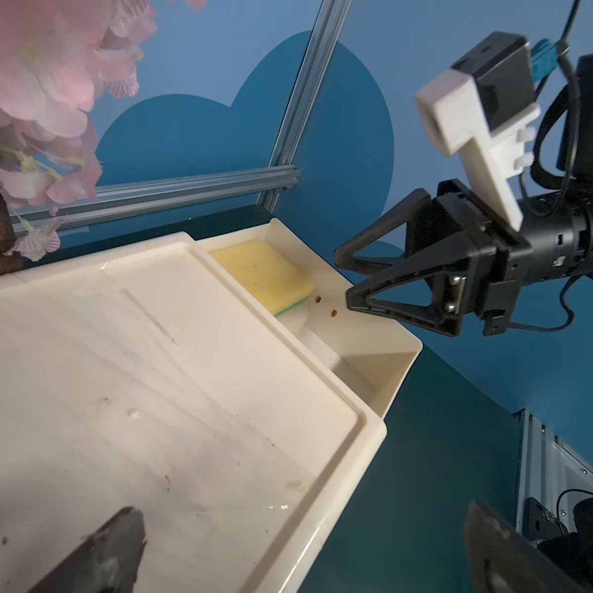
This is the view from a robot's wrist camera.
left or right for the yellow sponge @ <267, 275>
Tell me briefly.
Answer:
Going by the photo, left.
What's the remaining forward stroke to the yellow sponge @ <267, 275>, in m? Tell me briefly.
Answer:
Approximately 0.216 m.
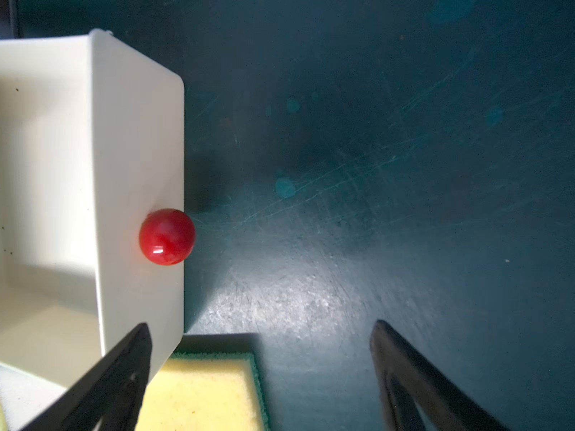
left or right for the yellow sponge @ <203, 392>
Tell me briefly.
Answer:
Going by the photo, left.
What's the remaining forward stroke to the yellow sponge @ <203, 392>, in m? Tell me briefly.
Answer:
Approximately 0.033 m.
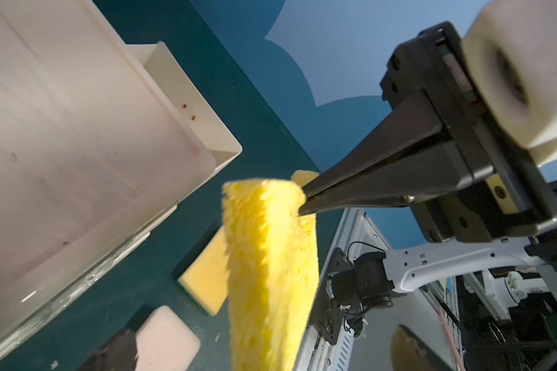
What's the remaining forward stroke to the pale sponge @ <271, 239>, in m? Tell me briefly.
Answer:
Approximately 0.012 m.
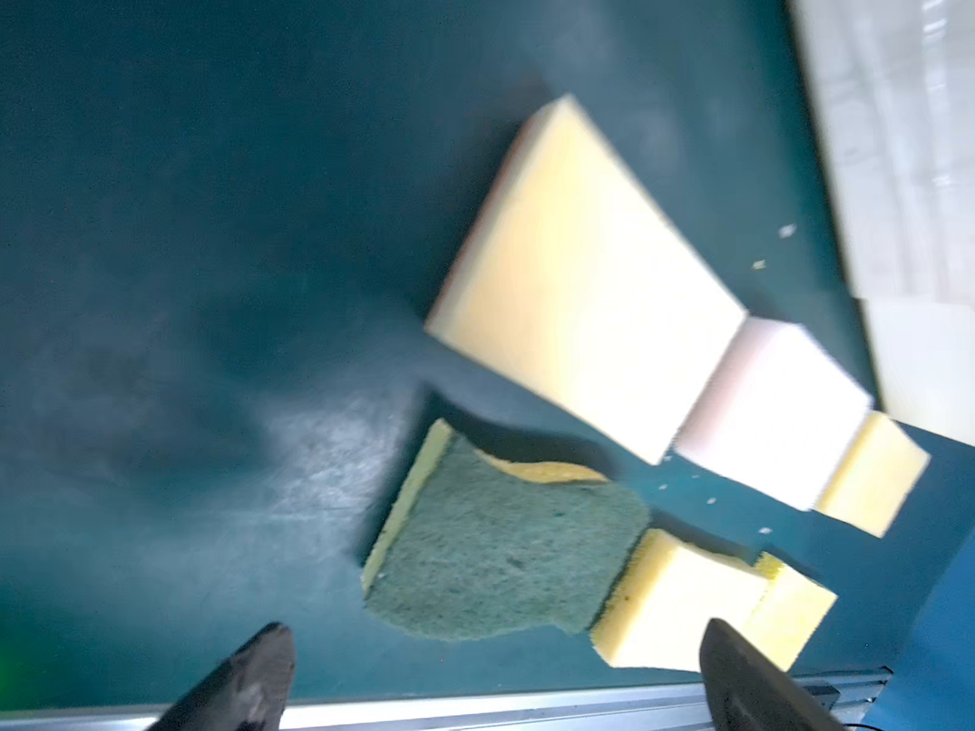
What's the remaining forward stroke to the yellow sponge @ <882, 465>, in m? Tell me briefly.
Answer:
Approximately 0.164 m.
